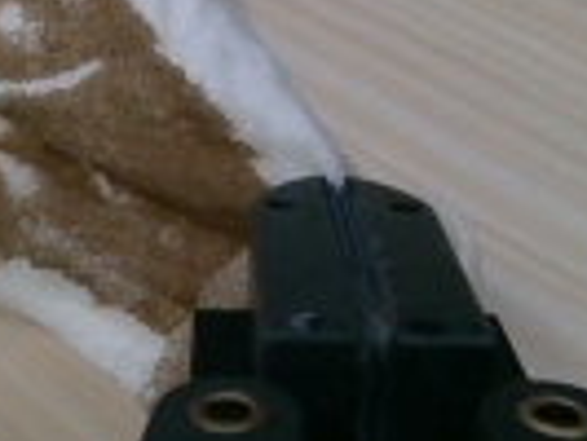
Pixel (x=63, y=280): less than 8 cm from camera?
No

distance camera pixel (x=478, y=72)
Tell me briefly.
It's roughly 20.7 cm from the lens.

Between pixel (x=130, y=85) and pixel (x=267, y=332), which is nearer the lens? Tell me briefly.
Looks like pixel (x=267, y=332).

Is pixel (x=86, y=275) or is pixel (x=191, y=412) the farther one from the camera? Tell me briefly.
Pixel (x=86, y=275), by depth.

how far away is pixel (x=289, y=403) from pixel (x=478, y=72)
Tell me briefly.
Roughly 14.8 cm.

What is the depth value of pixel (x=289, y=403)? Tell me briefly.
Approximately 7.2 cm.

